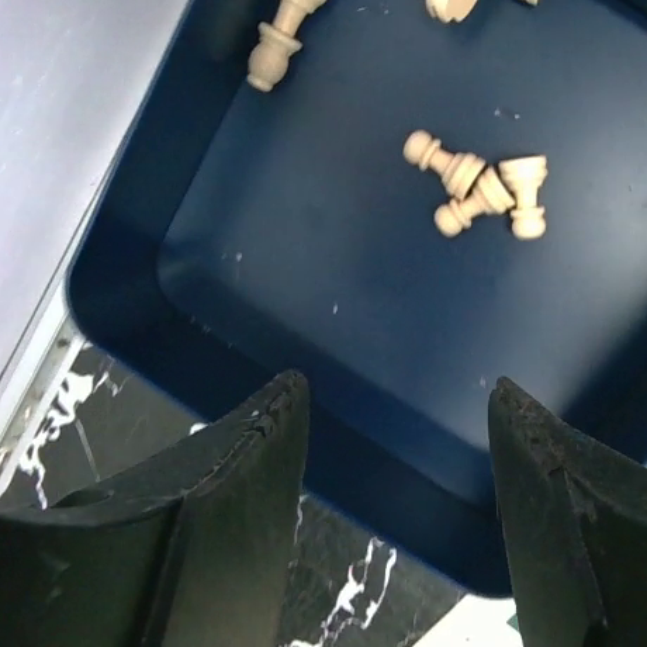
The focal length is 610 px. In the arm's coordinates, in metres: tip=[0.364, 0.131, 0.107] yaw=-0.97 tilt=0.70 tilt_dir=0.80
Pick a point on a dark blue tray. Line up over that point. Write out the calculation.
Dark blue tray: pixel (269, 263)
Going straight down, the gripper lands at: (434, 318)
Gap right in the picture ≈ -0.065 m
Gap up in the picture ≈ 0.019 m
Picture right, in the arm's axes = (cos(yaw), sin(yaw)) = (cos(-0.97), sin(-0.97)) = (0.565, -0.825)
Picture up, in the arm's axes = (-sin(yaw), cos(yaw)) = (0.825, 0.565)
Move = gap right × picture right + gap up × picture up = -0.065 × (0.565, -0.825) + 0.019 × (0.825, 0.565) = (-0.021, 0.064) m
Goal = tip + move = (0.364, 0.131) + (-0.021, 0.064) = (0.343, 0.195) m
Distance to move = √((-0.021)² + 0.064²) = 0.067 m
Lined up to begin with (within 0.02 m)? 0.067 ≥ 0.02, so no
